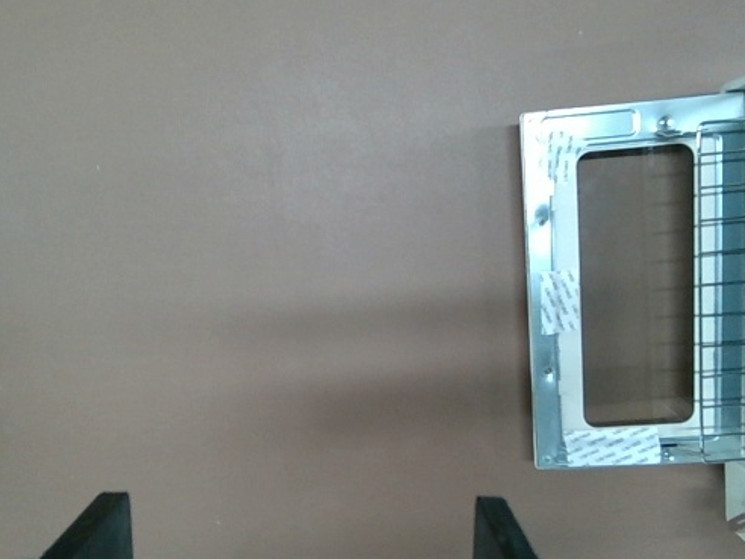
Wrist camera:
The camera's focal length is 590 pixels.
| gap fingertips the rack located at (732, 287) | 44cm |
